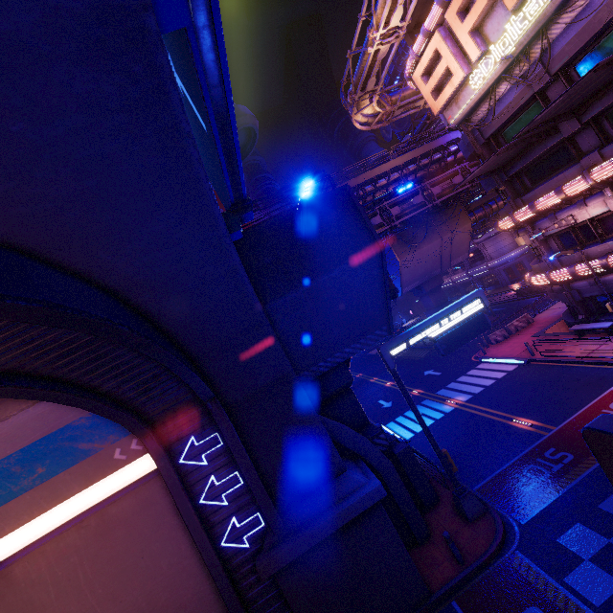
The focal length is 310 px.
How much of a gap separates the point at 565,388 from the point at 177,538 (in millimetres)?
19537

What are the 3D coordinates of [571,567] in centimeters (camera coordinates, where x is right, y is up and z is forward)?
(751, -740, 870)

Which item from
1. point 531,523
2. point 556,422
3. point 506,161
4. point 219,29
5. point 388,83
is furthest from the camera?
point 388,83

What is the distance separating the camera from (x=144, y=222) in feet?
15.3

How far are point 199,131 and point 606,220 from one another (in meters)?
22.7

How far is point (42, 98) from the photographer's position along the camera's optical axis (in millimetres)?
2299

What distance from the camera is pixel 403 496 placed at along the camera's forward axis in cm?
1186

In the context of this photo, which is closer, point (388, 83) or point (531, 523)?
point (531, 523)

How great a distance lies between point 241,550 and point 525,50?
85.0ft

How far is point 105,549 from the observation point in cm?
954

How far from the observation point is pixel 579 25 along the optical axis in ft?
46.8

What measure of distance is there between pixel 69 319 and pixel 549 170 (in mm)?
25111

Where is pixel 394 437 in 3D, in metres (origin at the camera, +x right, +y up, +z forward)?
(4.39, -6.55, 15.36)

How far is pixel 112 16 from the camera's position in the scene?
6.55 ft

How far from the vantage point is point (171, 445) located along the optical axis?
32.1ft

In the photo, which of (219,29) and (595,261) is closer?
(219,29)

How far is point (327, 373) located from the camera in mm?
14000

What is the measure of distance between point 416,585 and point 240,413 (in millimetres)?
7775

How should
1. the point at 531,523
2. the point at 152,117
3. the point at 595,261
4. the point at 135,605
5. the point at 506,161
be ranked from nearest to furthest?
1. the point at 152,117
2. the point at 135,605
3. the point at 531,523
4. the point at 595,261
5. the point at 506,161

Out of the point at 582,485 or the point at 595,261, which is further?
the point at 595,261

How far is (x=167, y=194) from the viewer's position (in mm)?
4344

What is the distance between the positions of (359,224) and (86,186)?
9.21 metres

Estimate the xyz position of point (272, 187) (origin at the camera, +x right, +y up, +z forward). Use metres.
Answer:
(-6.88, 24.13, 62.03)
